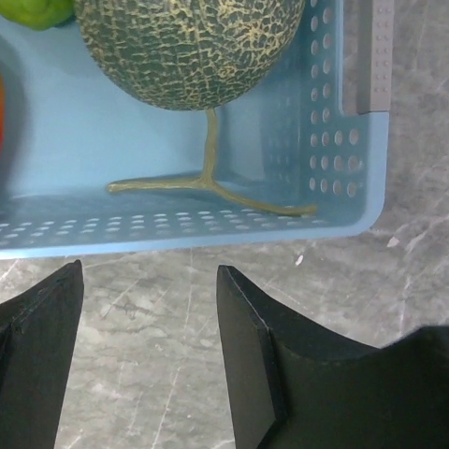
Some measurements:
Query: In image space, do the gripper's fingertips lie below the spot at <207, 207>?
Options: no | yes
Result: yes
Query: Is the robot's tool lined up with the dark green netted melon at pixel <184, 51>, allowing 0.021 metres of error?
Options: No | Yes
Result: No
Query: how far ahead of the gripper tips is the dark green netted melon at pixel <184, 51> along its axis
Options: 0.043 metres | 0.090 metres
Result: 0.090 metres
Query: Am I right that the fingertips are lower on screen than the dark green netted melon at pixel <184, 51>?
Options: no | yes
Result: yes
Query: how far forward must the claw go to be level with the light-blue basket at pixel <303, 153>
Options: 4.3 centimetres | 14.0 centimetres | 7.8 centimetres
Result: 14.0 centimetres
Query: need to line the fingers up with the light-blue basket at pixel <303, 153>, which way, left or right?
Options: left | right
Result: right
